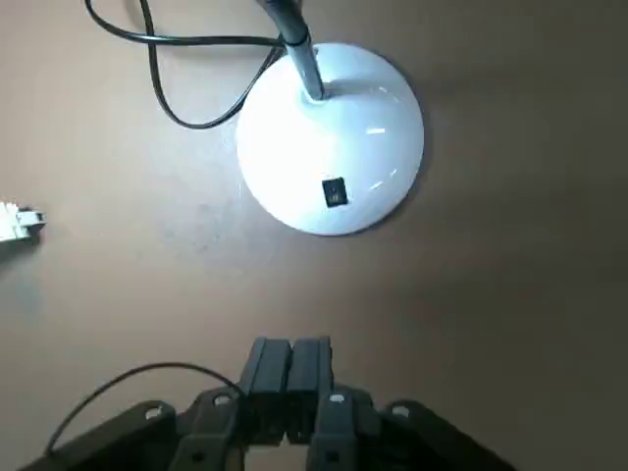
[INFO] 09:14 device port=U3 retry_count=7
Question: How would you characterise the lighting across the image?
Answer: The lighting is uneven, with the left side brighter and the right side noticeably darker.

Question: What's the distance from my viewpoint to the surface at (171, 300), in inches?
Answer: Around 12.8 inches.

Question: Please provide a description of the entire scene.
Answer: A glossy white, round lamp-like base with a grey stem and a small black square switch rests on a plain brownish surface, with a black cable looping to its left. A black gripper with a thin cable beside it extends into view from the bottom edge. A small white object is partly visible at the left edge.

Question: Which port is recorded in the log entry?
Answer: Port U3

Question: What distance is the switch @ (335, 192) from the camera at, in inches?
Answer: Around 11.0 inches.

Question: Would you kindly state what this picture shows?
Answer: The picture shows a black robotic gripper facing a round white base with a grey stem on a plain brownish surface.

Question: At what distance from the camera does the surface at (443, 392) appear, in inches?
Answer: Around 12.2 inches.

